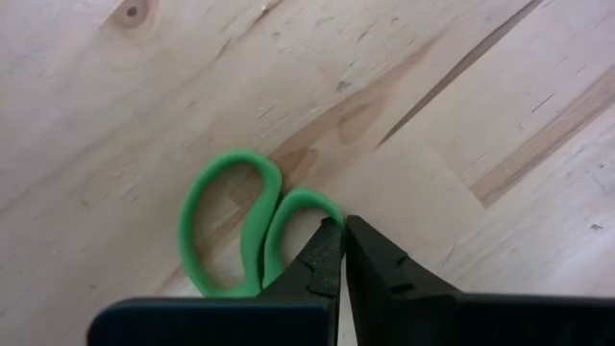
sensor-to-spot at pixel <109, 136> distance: 4.0 inches.
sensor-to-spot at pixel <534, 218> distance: 4.4 inches.
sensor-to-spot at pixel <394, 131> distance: 4.1 inches.
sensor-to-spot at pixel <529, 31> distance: 3.9 inches.
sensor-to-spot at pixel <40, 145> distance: 4.0 inches.
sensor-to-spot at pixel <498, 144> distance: 4.2 inches.
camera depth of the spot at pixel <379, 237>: 3.4 inches.
